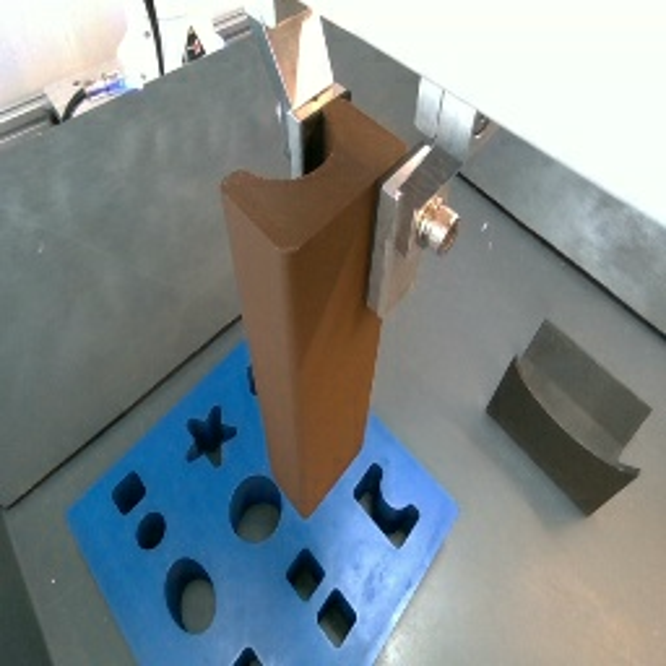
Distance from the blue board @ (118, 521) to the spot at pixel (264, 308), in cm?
26.6 cm

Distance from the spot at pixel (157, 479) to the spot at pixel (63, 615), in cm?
11.1 cm

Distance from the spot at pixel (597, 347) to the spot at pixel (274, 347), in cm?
48.8 cm

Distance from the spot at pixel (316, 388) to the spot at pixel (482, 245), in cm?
47.4 cm

